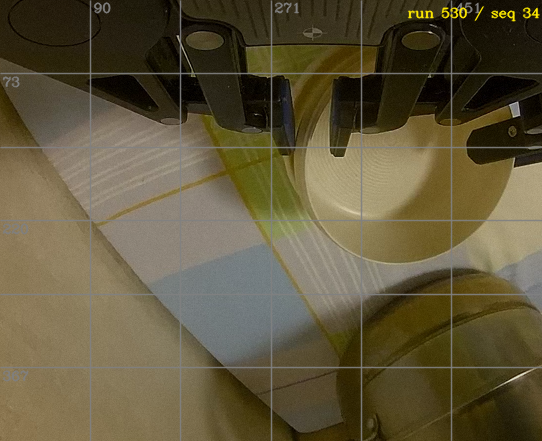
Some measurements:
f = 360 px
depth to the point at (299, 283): 342 millimeters
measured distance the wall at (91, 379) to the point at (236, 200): 174 millimeters
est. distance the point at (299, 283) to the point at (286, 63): 200 millimeters
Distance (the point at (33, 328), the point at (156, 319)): 156 millimeters
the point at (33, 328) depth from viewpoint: 188 millimeters
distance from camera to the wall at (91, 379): 218 millimeters
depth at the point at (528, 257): 366 millimeters
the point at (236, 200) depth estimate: 287 millimeters
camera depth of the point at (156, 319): 337 millimeters
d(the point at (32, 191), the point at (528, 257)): 511 millimeters
